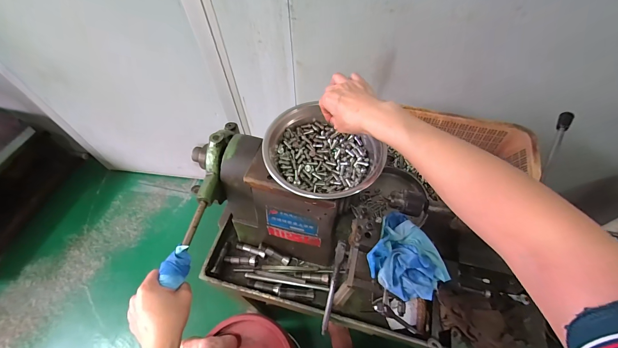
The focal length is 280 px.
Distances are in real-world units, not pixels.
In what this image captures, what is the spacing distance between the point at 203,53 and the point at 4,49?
0.79 metres

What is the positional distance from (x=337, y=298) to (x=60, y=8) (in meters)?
1.28

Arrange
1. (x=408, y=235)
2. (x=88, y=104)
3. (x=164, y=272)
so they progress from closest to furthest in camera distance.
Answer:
(x=164, y=272) < (x=408, y=235) < (x=88, y=104)

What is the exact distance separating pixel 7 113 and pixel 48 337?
119.6 centimetres

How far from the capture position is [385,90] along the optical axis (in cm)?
82.6

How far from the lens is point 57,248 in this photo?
1418mm

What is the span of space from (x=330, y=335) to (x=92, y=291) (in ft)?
3.57

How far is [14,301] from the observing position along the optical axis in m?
1.28

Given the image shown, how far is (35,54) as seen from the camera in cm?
105.6

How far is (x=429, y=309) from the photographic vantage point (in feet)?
1.89

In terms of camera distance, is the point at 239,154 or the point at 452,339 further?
the point at 452,339

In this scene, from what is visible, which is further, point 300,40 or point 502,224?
point 300,40

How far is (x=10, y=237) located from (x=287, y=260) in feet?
5.51

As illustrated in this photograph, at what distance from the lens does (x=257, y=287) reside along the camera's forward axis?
60.3cm

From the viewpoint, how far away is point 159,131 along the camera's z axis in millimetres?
1387

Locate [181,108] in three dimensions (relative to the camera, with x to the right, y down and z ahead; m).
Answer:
(-0.591, -0.301, 1.281)

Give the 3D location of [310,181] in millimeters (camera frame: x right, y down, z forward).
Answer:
(2, 11, 412)

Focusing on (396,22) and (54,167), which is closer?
(396,22)

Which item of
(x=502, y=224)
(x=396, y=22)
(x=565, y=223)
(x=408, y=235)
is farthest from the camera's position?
(x=396, y=22)

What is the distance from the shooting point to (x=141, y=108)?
1294mm

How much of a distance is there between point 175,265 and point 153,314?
0.06m

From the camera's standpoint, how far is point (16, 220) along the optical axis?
1.43 metres

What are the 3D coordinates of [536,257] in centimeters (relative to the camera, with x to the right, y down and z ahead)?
(17.3, 6.3, 21.1)
